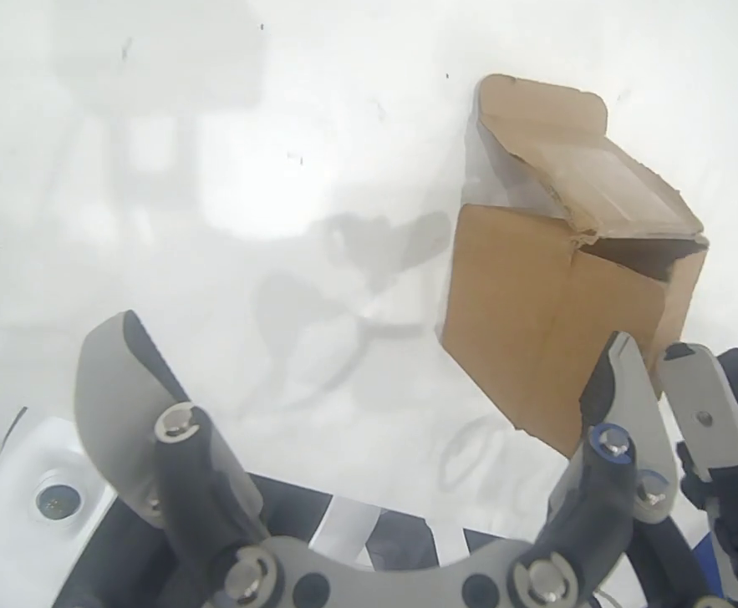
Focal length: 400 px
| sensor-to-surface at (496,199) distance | 0.21 m. |
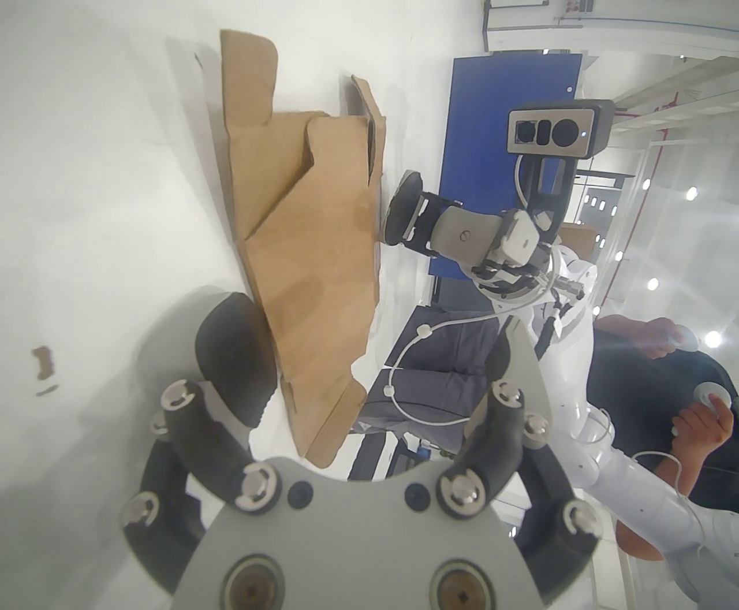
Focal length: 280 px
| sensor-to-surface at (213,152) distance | 0.08 m. |
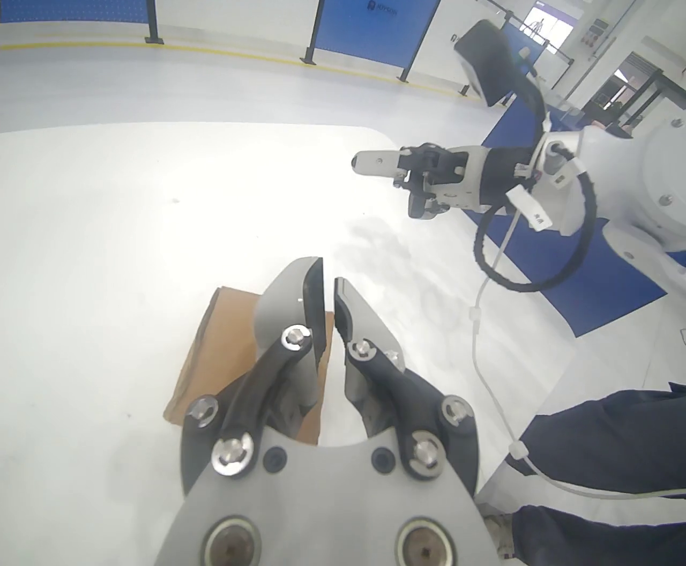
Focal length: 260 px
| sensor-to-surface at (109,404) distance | 0.18 m. |
